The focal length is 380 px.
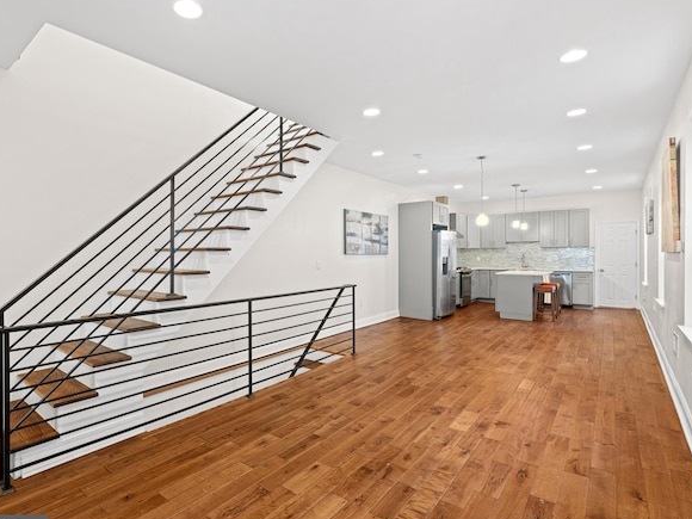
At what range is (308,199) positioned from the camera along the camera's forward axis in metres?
5.52

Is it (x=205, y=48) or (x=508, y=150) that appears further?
(x=508, y=150)

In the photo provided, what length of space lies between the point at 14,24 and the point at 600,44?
3.85m

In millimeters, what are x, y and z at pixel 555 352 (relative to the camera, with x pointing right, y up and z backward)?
(2735, -1218, -4986)

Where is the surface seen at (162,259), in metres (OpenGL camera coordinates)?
(-1.86, 0.00, -3.75)

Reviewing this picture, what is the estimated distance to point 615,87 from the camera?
334cm

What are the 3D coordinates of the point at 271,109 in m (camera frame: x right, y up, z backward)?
(-0.76, 1.52, -3.77)

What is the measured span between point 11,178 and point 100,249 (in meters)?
0.83

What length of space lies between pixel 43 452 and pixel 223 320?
2.28 m

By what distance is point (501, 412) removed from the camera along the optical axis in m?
3.12

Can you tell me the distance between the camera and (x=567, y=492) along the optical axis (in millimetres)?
2085

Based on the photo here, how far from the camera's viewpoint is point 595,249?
9.03 m

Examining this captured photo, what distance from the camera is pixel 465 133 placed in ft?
14.9

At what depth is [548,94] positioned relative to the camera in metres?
3.47

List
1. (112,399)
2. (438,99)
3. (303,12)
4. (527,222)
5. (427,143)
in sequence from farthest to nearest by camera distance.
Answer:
(527,222)
(427,143)
(438,99)
(112,399)
(303,12)

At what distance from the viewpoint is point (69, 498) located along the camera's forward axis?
198 cm

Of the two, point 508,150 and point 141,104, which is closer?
point 141,104

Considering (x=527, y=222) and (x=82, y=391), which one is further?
(x=527, y=222)

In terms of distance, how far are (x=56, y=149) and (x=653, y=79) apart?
5010 millimetres

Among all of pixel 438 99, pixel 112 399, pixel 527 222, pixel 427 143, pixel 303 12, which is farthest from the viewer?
pixel 527 222

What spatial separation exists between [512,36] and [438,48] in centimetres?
47

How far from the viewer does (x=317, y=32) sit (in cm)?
244

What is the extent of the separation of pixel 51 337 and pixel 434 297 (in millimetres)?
5914
